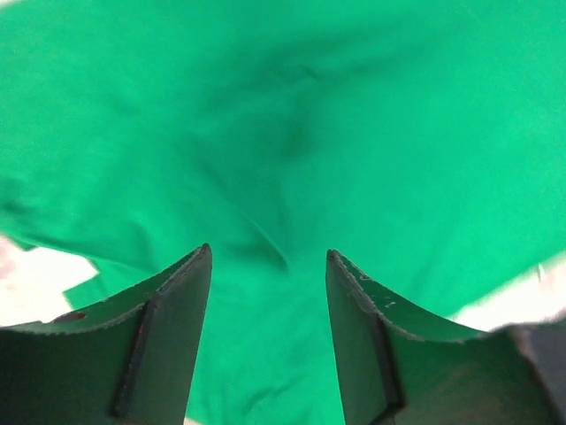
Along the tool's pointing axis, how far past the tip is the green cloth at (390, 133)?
around 0.124 m

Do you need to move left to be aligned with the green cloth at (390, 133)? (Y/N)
N

